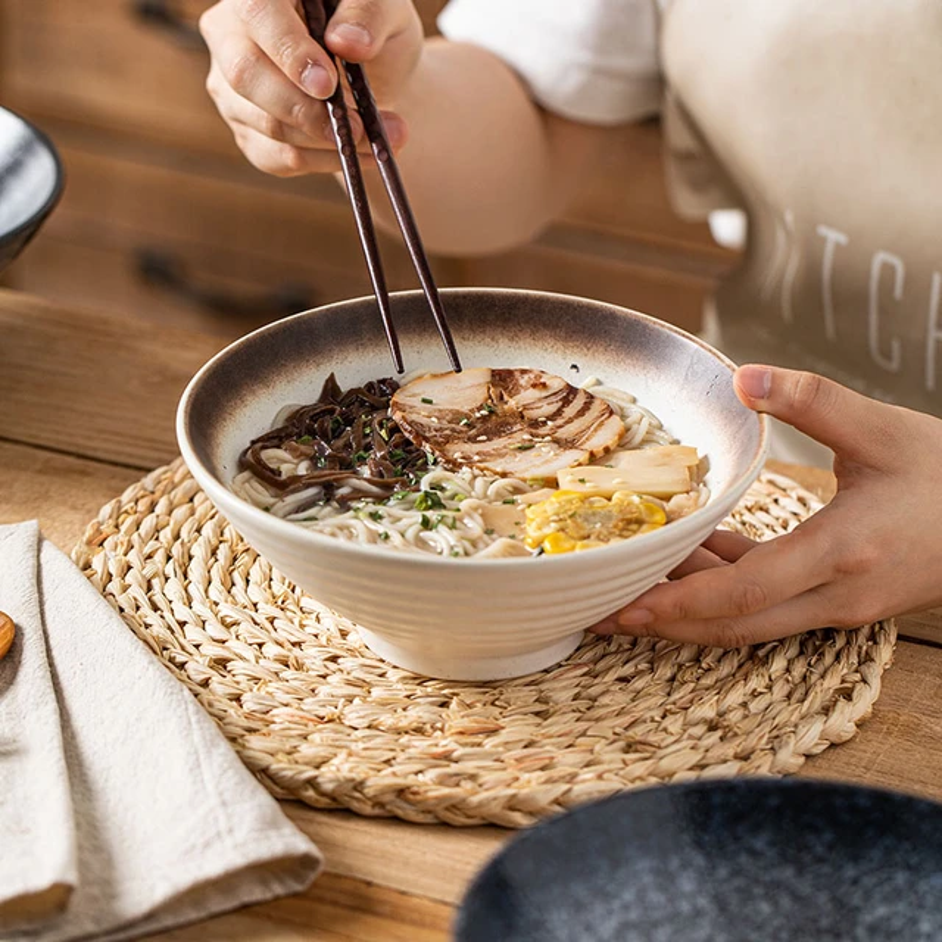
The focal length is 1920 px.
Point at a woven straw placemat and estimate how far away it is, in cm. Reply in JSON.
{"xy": [462, 726], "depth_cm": 66.6}
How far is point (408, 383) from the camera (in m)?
0.771
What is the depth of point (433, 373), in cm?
77.8
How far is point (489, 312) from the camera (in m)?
0.788
